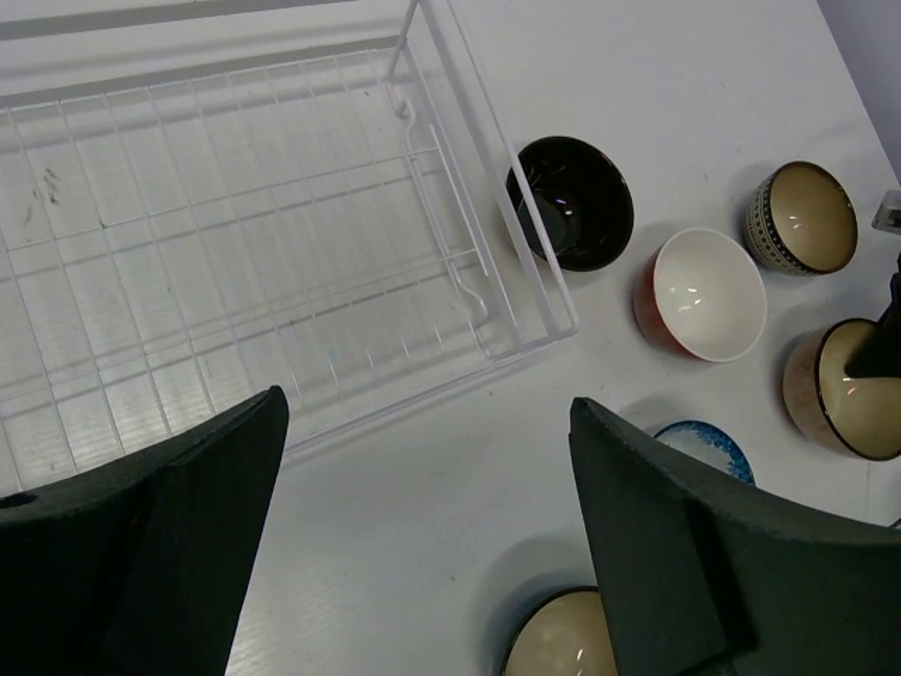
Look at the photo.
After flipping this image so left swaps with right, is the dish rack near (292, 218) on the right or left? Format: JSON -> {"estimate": "right"}
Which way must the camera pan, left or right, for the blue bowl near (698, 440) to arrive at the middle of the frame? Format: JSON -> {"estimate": "right"}
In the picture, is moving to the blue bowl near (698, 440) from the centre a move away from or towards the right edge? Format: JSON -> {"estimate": "towards"}
